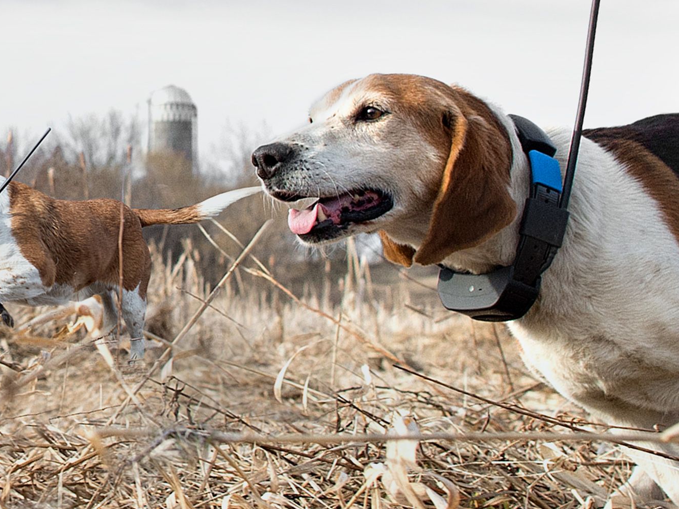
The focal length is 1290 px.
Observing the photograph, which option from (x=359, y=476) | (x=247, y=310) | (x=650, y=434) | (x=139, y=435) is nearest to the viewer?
(x=139, y=435)

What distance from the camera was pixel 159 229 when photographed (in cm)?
595

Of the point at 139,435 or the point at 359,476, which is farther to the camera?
the point at 359,476

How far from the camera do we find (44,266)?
3.26 m

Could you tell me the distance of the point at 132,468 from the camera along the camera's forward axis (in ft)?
9.62

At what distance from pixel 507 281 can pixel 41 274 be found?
117 centimetres

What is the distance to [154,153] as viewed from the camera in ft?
13.9

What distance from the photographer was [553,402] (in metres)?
5.09

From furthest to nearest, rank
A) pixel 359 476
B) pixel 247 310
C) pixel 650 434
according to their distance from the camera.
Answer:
pixel 247 310, pixel 359 476, pixel 650 434

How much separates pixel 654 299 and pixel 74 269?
4.81 feet

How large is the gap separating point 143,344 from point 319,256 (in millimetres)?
656

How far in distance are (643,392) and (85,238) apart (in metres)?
1.48

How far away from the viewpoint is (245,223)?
224 inches

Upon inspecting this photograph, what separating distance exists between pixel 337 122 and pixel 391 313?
6.63 meters

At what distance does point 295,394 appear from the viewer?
5.53 metres

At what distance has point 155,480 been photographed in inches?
127

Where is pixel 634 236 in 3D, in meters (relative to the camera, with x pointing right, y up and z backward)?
(0.69, 0.04, -2.98)

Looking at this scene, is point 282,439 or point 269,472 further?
point 269,472

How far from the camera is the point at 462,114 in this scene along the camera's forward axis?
277 cm

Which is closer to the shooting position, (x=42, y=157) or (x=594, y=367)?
(x=594, y=367)

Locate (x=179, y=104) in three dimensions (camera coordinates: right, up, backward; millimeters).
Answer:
(-439, 414, -3616)

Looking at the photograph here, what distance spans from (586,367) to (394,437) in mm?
1379

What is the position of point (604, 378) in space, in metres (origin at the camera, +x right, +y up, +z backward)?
(0.63, -0.30, -3.06)
